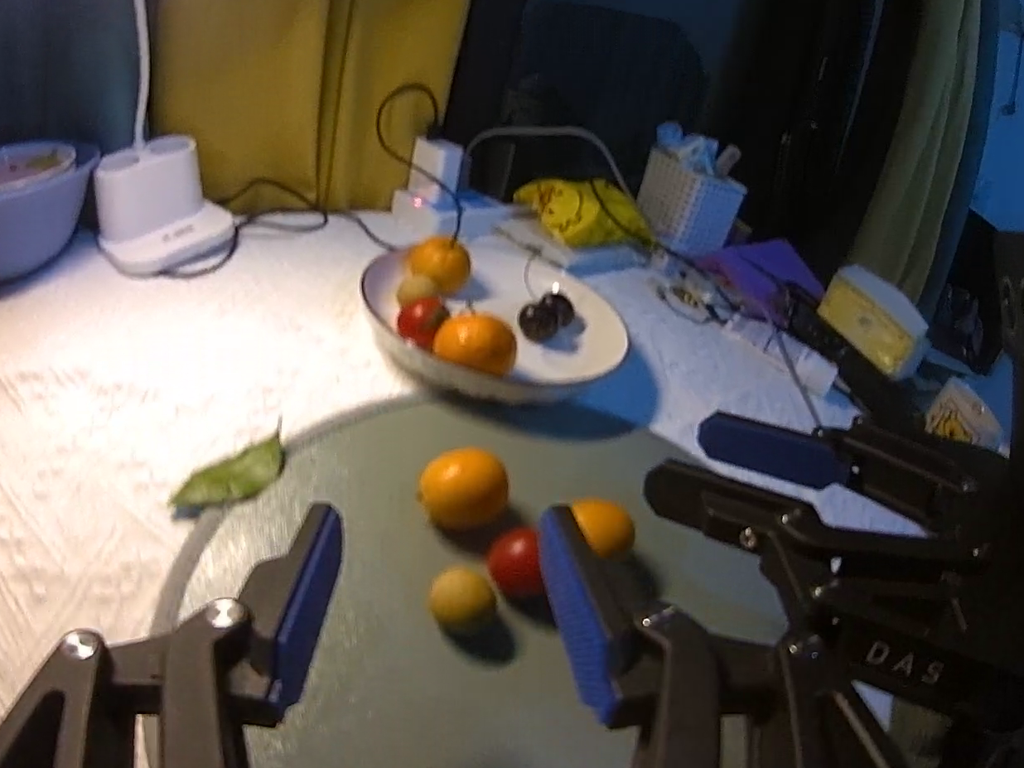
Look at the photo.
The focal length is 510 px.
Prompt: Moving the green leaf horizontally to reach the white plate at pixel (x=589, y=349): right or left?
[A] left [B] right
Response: [B]

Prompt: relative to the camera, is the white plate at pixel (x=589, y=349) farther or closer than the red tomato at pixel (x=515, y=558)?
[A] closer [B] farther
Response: [B]

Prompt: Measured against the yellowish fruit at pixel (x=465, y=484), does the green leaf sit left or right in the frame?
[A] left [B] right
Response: [A]

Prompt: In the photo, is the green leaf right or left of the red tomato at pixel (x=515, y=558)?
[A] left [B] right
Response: [A]

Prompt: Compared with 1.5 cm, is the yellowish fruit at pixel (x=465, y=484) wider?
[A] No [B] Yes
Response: [B]

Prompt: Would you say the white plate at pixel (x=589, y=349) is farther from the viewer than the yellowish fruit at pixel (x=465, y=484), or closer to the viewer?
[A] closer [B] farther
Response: [B]

